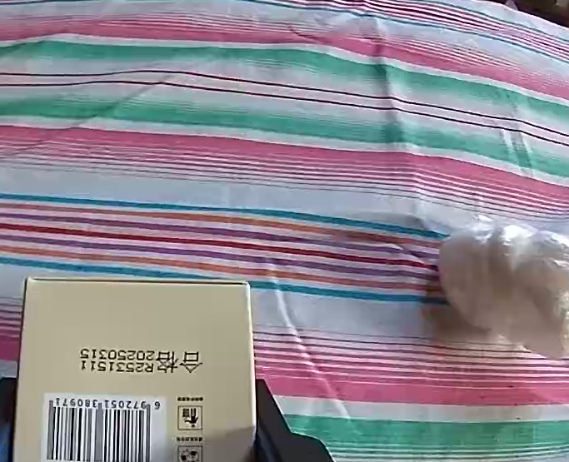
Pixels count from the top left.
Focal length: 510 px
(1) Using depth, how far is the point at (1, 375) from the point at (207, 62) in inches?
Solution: 6.9
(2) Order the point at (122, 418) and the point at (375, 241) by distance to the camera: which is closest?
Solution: point at (122, 418)
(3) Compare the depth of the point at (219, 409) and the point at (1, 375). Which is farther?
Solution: point at (1, 375)
